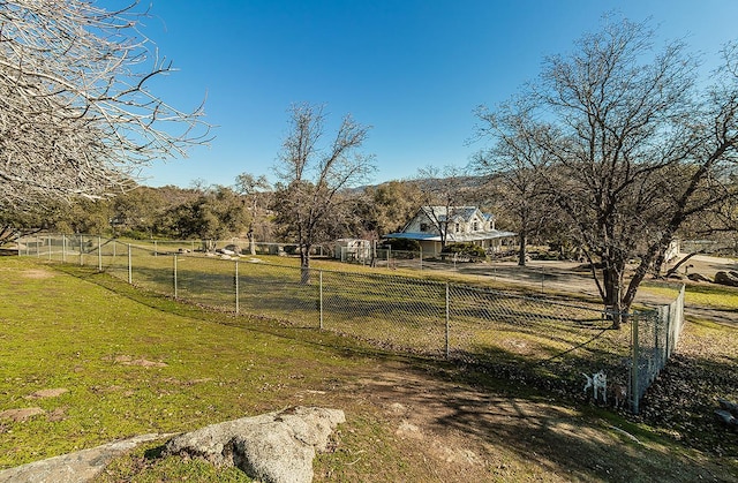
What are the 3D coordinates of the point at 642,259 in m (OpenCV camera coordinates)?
(7.20, 0.48, 9.06)

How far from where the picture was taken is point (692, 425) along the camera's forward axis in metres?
5.22

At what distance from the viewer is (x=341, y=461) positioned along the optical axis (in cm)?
303

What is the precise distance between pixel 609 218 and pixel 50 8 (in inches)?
450

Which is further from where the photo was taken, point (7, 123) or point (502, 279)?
point (502, 279)

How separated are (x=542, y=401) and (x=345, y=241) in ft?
84.3

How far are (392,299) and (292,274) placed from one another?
660cm

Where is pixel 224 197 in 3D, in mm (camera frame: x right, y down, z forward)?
(-16180, -4899, 38562)

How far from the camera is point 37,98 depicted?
238cm

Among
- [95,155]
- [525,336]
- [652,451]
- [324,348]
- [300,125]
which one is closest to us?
[95,155]

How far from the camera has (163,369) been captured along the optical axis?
526cm

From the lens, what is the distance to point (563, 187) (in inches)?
395

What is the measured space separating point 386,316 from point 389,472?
25.3 feet

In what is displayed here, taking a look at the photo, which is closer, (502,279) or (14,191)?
(14,191)

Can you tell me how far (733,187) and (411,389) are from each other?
9.30 metres

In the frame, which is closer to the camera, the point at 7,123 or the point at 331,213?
the point at 7,123

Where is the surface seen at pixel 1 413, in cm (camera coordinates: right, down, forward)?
(-369, 173, 346)

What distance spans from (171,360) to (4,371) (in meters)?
1.95

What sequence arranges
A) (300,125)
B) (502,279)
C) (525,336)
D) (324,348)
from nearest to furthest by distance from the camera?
(324,348) < (525,336) < (300,125) < (502,279)

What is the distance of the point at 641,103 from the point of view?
9.23 meters

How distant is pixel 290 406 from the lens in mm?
3895

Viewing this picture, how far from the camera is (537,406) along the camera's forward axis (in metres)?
5.00

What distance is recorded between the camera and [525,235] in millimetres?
11258
